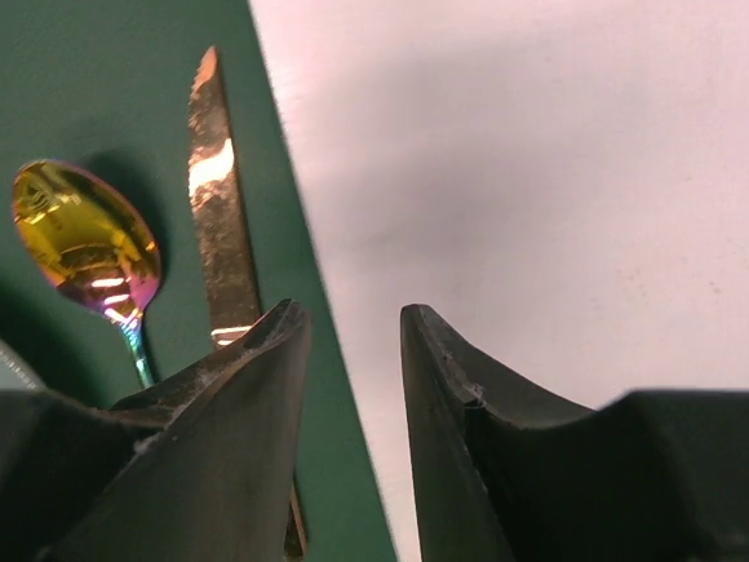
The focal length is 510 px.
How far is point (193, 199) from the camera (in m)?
0.191
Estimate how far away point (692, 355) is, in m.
0.232
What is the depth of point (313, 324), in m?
0.209
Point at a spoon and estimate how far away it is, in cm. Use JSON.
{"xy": [94, 248], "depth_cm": 17.1}
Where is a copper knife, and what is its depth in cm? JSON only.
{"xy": [231, 290], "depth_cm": 20.0}
